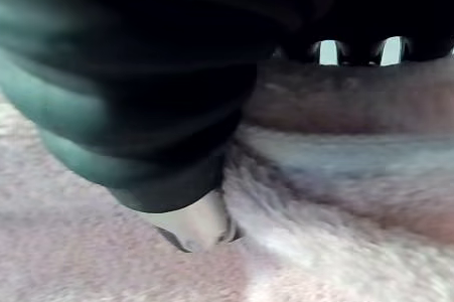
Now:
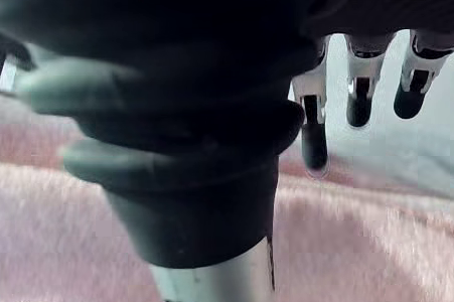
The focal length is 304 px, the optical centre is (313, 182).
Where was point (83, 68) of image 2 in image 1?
moved
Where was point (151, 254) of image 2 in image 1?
on the gripper
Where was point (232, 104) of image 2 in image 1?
on the gripper
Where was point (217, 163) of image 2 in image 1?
on the gripper
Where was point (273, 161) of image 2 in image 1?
on the gripper
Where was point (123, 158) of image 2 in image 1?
moved
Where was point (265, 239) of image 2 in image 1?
on the gripper
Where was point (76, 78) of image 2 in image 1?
moved
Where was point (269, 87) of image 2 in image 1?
on the gripper
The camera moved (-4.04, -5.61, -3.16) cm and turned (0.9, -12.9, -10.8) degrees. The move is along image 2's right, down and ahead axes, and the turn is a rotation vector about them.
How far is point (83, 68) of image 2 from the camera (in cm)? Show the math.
In image 1: it moved, so can't triangulate
Depth: about 4.4 cm
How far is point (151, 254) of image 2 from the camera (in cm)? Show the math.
In image 1: it moves with the camera, so can't triangulate
Depth: about 6.0 cm
